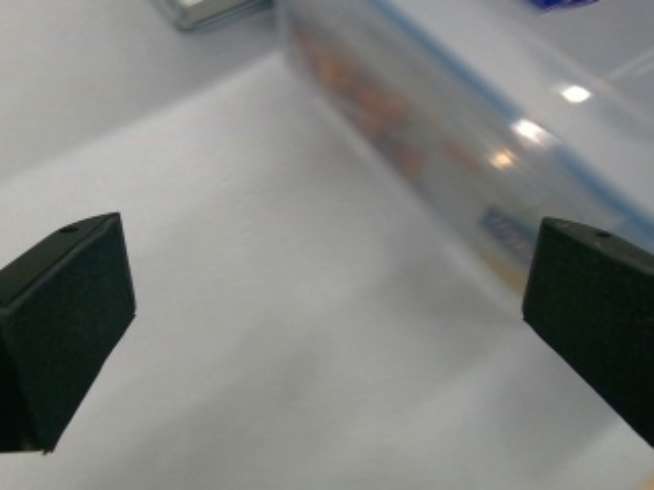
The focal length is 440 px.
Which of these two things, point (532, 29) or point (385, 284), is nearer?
point (385, 284)

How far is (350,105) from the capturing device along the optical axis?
0.190 meters

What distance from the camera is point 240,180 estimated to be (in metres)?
0.174

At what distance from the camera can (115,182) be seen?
17.2cm

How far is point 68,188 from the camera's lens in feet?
0.557

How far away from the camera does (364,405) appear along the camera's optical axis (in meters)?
0.136

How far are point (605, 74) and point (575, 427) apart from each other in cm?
16.4

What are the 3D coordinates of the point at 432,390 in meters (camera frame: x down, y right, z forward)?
(0.045, 0.032, 0.140)

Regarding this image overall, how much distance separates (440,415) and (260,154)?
0.384 ft

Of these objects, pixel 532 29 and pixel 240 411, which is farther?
pixel 532 29

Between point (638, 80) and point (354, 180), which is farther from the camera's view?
point (638, 80)

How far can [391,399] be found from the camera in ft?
0.452

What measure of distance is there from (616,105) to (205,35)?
193mm

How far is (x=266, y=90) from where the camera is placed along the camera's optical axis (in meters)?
0.198

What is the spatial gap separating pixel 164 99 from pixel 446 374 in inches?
6.39

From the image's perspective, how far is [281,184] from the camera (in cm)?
17.3

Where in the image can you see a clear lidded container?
(518,123)

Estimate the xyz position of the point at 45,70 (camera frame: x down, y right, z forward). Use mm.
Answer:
(-83, -133, 199)
